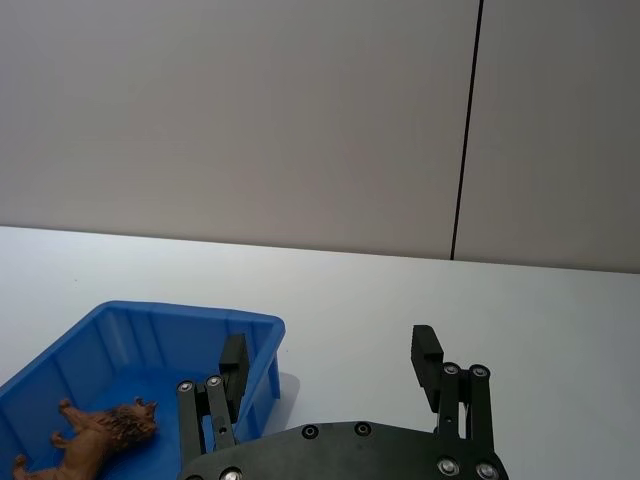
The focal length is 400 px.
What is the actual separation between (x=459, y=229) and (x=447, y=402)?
42.0 centimetres

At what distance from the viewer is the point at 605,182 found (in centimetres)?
45.3

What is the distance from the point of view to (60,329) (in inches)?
17.44

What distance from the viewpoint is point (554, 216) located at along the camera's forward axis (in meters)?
0.486

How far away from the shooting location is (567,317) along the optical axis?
1.380ft

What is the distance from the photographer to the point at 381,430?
0.380 ft

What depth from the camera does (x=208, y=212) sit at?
60.6 cm

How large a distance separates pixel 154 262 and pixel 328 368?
32.8 centimetres

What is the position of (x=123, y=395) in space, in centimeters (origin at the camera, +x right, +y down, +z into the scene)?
(-17.4, 13.8, 34.8)

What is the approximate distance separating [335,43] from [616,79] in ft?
0.994

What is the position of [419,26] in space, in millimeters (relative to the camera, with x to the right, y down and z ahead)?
(112, -238, 434)

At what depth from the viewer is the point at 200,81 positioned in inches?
20.38

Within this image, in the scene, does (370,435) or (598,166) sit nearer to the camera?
(370,435)

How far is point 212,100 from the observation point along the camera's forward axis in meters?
0.525

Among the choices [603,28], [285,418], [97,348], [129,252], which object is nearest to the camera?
[285,418]

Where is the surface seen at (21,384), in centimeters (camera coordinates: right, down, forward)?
(-21.0, 10.2, 27.6)

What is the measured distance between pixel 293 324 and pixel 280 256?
0.520 ft

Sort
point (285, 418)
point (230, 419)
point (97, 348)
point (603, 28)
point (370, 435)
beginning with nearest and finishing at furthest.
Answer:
point (370, 435) → point (230, 419) → point (285, 418) → point (97, 348) → point (603, 28)

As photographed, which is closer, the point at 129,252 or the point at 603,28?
the point at 603,28

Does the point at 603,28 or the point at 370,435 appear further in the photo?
the point at 603,28

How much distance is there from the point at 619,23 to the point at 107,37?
59.6 cm

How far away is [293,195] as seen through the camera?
561 mm

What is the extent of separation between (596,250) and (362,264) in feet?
0.965
